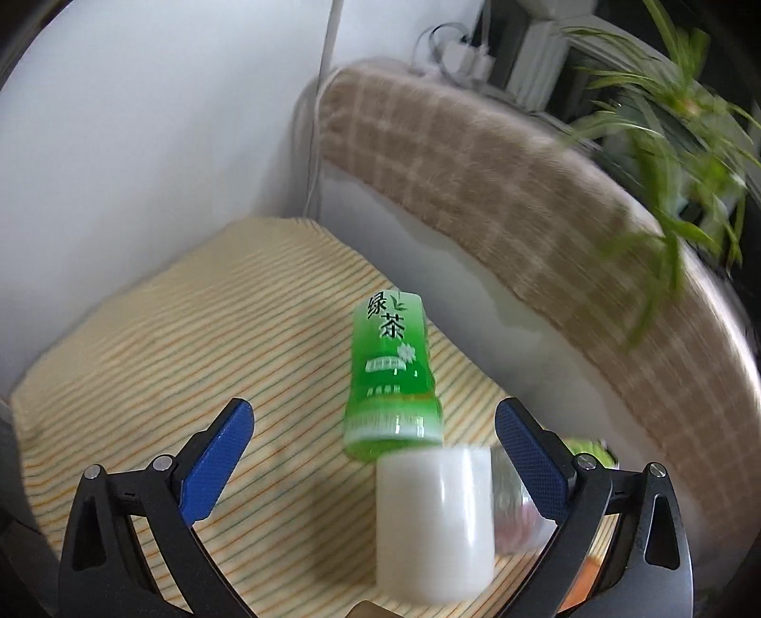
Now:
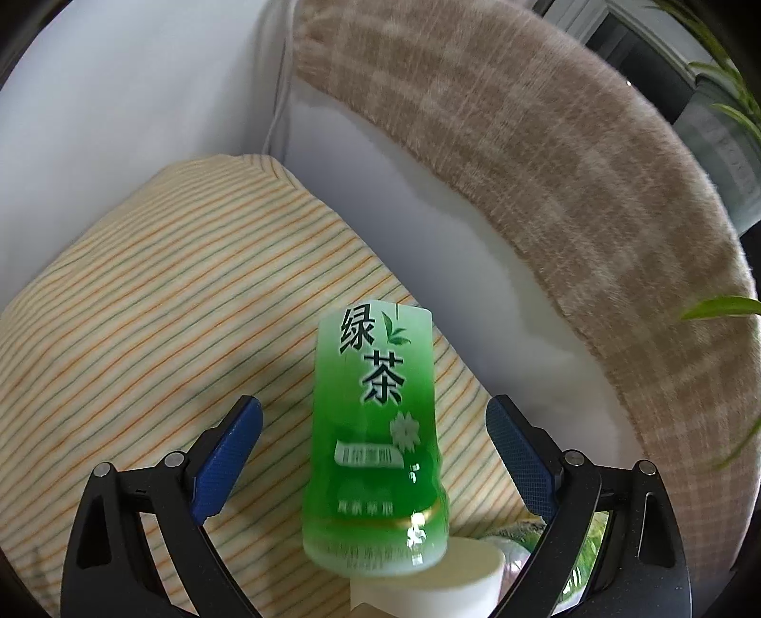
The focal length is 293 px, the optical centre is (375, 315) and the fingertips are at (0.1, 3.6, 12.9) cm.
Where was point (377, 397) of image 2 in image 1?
[389, 335]
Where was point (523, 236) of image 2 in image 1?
[482, 251]
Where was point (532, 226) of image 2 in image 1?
[486, 243]
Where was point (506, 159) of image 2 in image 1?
[461, 202]
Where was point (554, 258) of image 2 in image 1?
[504, 260]
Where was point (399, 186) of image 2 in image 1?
[401, 233]
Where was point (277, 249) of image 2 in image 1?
[324, 277]
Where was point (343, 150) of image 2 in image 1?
[362, 212]
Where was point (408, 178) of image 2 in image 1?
[407, 226]
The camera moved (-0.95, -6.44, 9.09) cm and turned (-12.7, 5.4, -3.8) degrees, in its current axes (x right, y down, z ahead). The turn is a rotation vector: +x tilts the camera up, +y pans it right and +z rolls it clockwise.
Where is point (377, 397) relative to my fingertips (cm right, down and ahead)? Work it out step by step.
In image 1: (389, 335)
Lens distortion: small
With the camera's turn undone = (389, 335) rotated by (12.7, -5.4, 3.8) degrees = (362, 270)
Parallax in y = 270 − 397 = -127 px
Pixels from centre = 270 − 315 = -45 px
Depth = (focal length × move down − pixels from centre × move ahead) / parallax = (293 × (-6.44) − (-45) × 9.09) / (-127) = (-1886.92 − (-409.05)) / (-127) = -1477.87 / (-127) = 11.6 cm
Right of the camera = (x − centre x) × depth / focal length = (377 − 375) × 11.6 / 293 = 0.1 cm
Down from the camera = (y − centre y) × depth / focal length = (397 − 315) × 11.6 / 293 = 3.2 cm
From the fingertips = (right, down, depth) − fingertips = (0.1, 3.2, 11.6) − (0.1, 3.6, 12.9) = (0.0, -0.4, -1.3) cm
Between the fingers? yes
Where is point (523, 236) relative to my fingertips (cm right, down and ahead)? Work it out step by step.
In image 1: (482, 251)
Lens distortion: too large to triangulate
Estimated depth ≈ 16.8 cm
Right of the camera ≈ 9.6 cm
Down from the camera ≈ -5.1 cm
From the fingertips = (right, down, depth) − fingertips = (9.6, -5.1, 16.8) − (0.1, 3.6, 12.9) = (9.5, -8.7, 3.9) cm
Between the fingers? no
